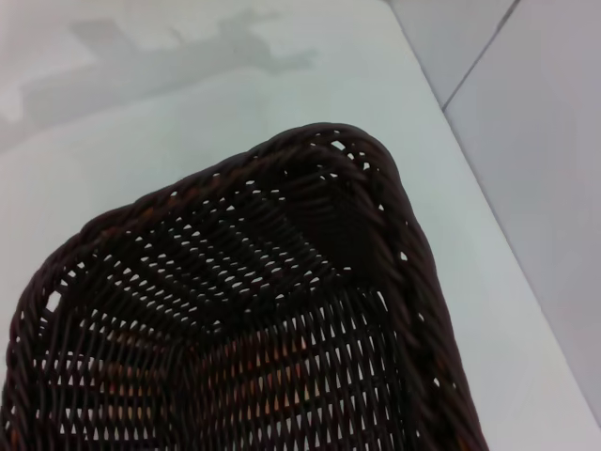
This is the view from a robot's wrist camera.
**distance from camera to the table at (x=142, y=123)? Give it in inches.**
21.2 in from the camera.

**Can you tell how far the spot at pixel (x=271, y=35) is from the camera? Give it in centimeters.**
62.8 cm.

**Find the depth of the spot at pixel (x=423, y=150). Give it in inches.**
That's 23.9 in.

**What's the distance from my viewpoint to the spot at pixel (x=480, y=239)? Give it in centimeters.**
I'd estimate 56.8 cm.

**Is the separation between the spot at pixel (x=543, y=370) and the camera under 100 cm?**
yep

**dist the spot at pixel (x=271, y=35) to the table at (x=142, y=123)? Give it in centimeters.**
roughly 18.5 cm

